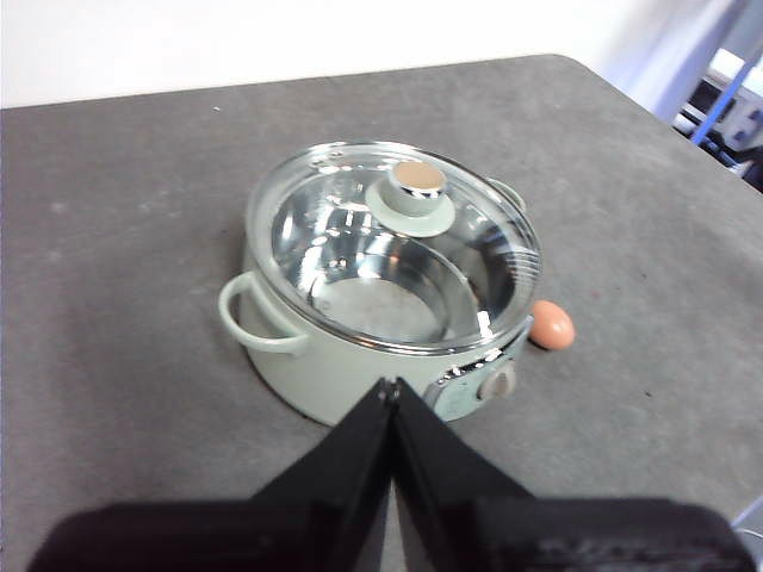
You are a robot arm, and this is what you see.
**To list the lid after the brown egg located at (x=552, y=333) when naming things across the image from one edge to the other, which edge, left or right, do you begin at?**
right

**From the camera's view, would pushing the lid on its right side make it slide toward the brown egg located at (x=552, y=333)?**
no

